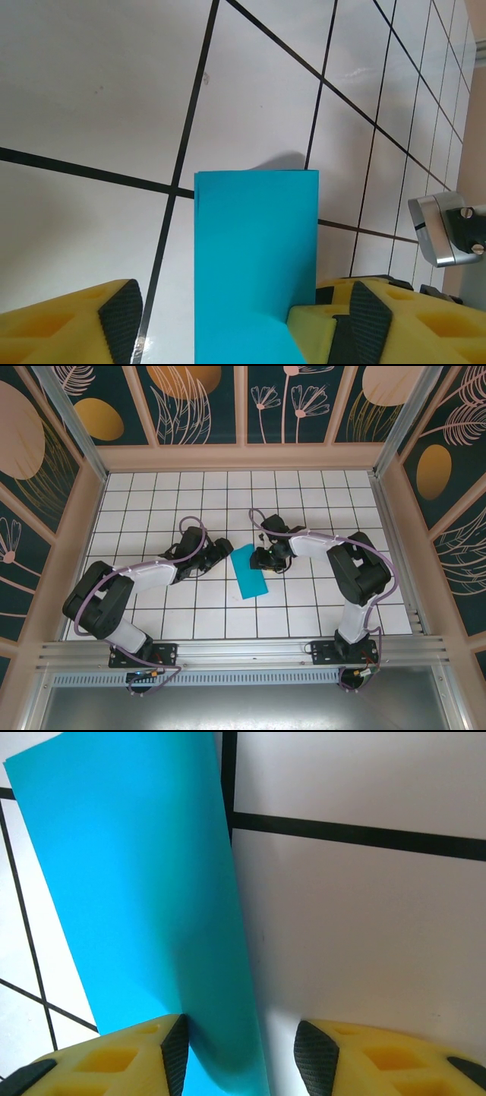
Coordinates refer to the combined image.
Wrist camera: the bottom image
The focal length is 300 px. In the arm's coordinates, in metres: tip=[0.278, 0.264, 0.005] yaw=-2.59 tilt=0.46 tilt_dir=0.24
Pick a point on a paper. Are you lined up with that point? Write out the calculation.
Paper: pixel (144, 892)
Going straight down, the gripper lands at: (249, 1027)
Offset right in the picture ≈ -0.026 m
Offset up in the picture ≈ 0.043 m
Picture right, in the arm's axes = (cos(yaw), sin(yaw)) = (cos(-2.59), sin(-2.59)) = (-0.852, -0.524)
Picture up, in the arm's axes = (-sin(yaw), cos(yaw)) = (0.524, -0.852)
Move = offset right × picture right + offset up × picture up = -0.026 × (-0.852, -0.524) + 0.043 × (0.524, -0.852) = (0.045, -0.023) m
Target = tip + move = (0.278, 0.264) + (0.045, -0.023) = (0.323, 0.241) m
Length of the move = √(0.045² + (-0.023)²) = 0.051 m
Lined up (within 0.02 m)? 0.051 ≥ 0.02, so no
